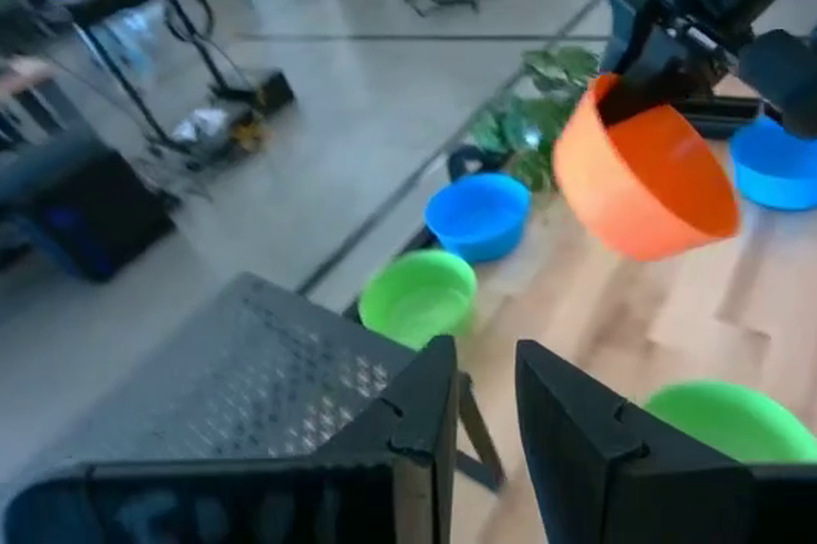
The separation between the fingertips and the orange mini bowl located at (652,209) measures 18.0 cm.
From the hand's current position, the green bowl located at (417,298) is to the left.
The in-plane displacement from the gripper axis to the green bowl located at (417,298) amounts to 4.1 cm left and 15.7 cm down.
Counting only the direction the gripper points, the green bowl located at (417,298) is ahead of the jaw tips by 40.7 cm.
